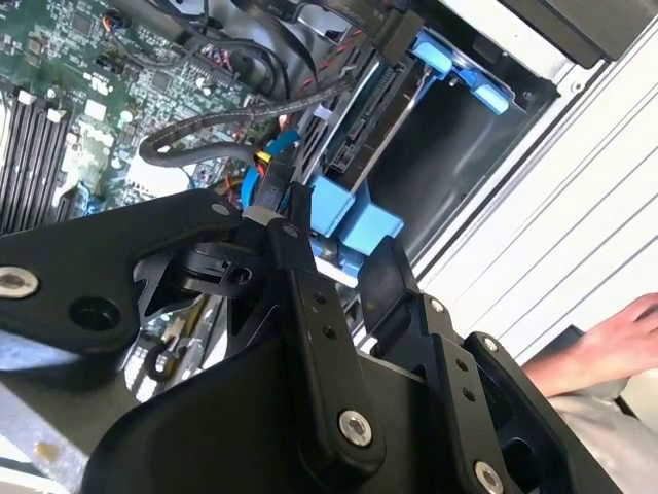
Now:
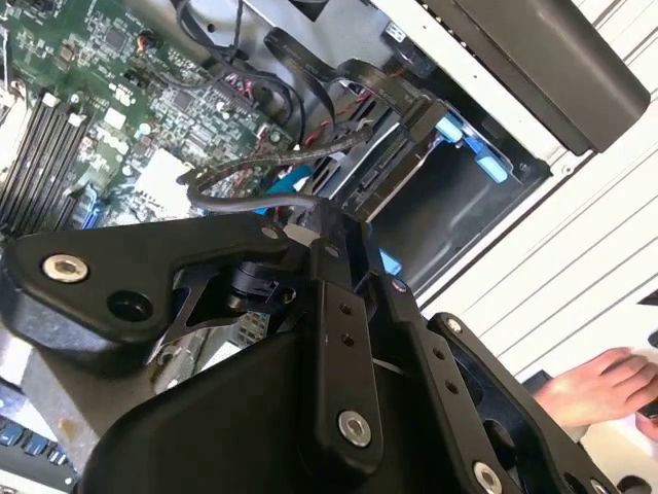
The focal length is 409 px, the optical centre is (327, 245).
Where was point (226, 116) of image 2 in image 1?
[208, 92]
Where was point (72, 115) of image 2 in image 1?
[50, 111]
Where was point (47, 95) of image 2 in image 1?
[22, 92]
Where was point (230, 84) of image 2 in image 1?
[207, 57]
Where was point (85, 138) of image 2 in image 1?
[69, 134]
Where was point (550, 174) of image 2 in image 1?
[557, 95]
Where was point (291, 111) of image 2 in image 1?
[274, 78]
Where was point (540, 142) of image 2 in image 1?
[542, 58]
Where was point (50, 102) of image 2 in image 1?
[26, 100]
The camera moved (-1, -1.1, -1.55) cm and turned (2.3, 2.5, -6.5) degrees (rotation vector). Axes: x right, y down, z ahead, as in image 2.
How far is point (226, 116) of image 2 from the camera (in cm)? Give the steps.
Same point in image 1: (208, 92)
Lens distortion: small
Without the rotation = (208, 92) rotated by (-2.3, -2.5, 6.5) degrees = (208, 95)
Shift in y = 95 - 116 = -21 px
Pixels from centre = 95 - 245 = -150 px
Depth = (focal length · move down - pixels from centre · move ahead) / shift = (409 · (-1.1) - (-150) · (-1.55)) / (-21) = (-449.9 - 232.5) / (-21) = -682.4 / (-21) = 32.5 cm
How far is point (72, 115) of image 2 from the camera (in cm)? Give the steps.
Same point in image 1: (50, 111)
Lens distortion: small
Without the rotation = (50, 111) rotated by (-2.3, -2.5, 6.5) degrees = (44, 93)
Shift in x = 44 - 72 = -28 px
Pixels from centre = 44 - 327 = -283 px
Depth = (focal length · move right - pixels from centre · move ahead) / shift = (409 · (-1) - (-283) · (-1.55)) / (-28) = (-409 - 438.65) / (-28) = -847.65 / (-28) = 30.3 cm
